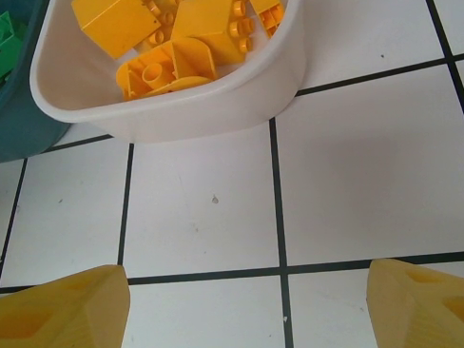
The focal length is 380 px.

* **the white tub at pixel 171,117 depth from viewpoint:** 0.198 m
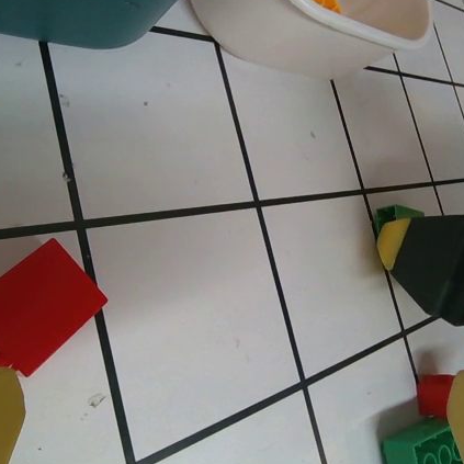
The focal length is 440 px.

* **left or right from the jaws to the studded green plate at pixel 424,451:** right
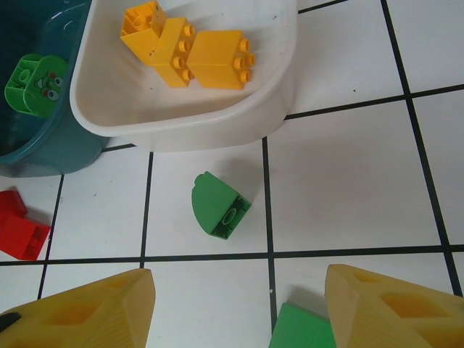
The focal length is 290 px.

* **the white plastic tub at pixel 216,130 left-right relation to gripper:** left
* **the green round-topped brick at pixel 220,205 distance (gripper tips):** 0.086 m
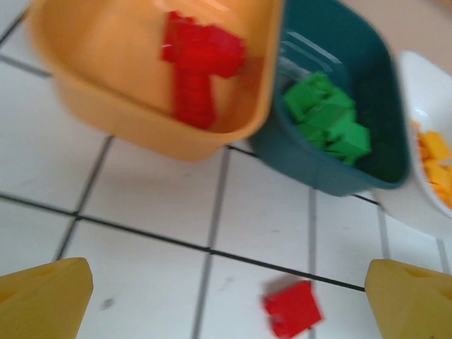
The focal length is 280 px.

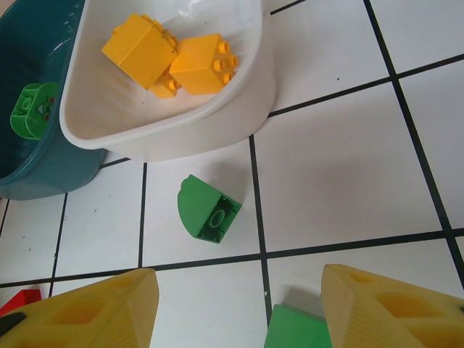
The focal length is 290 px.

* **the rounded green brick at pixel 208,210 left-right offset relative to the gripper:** left: 0.016 m
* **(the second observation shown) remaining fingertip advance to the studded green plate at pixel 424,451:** 0.098 m
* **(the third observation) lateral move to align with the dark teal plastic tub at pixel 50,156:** left: 0.145 m
